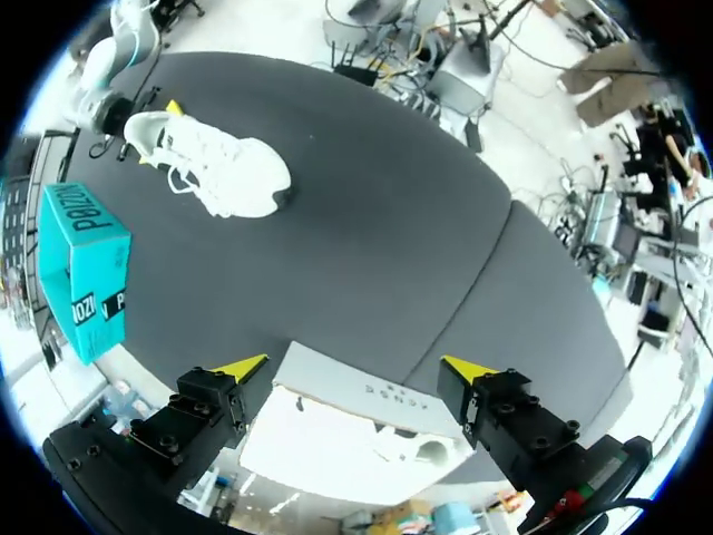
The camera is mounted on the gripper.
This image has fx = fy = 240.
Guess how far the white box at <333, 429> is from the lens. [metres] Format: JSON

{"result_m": 0.270}

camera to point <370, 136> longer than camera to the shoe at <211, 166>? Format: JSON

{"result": true}

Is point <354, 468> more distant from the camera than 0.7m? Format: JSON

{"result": false}

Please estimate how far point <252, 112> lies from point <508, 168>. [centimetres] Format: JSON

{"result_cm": 126.0}

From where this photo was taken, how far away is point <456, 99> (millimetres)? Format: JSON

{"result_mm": 737}

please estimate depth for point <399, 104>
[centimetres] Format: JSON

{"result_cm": 27.3}

